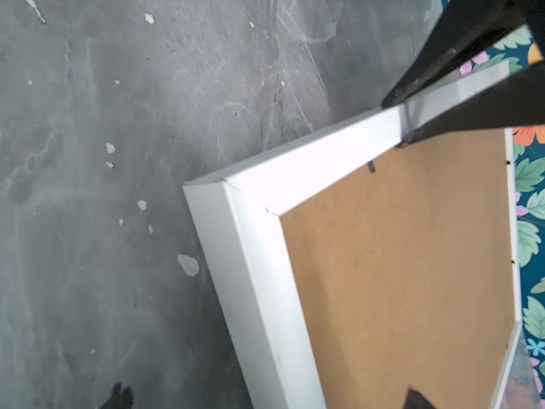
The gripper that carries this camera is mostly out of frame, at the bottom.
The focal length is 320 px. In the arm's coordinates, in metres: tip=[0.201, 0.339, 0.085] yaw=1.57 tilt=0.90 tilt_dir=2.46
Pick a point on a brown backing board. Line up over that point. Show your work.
Brown backing board: pixel (399, 241)
Going straight down, the gripper lands at: (163, 364)
Error right in the picture ≈ 0.113 m
Error up in the picture ≈ 0.057 m
Picture right, in the arm's axes = (cos(yaw), sin(yaw)) = (cos(1.57), sin(1.57)) = (0.001, 1.000)
Picture up, in the arm's axes = (-sin(yaw), cos(yaw)) = (-1.000, 0.001)
Move = error right · picture right + error up · picture up = 0.113 · (0.001, 1.000) + 0.057 · (-1.000, 0.001) = (-0.057, 0.113) m
Goal = tip + move = (0.201, 0.339) + (-0.057, 0.113) = (0.144, 0.452) m
Distance to move = √((-0.057)² + 0.113²) = 0.127 m
Lined up already (within 0.02 m)? 0.127 ≥ 0.02, so no
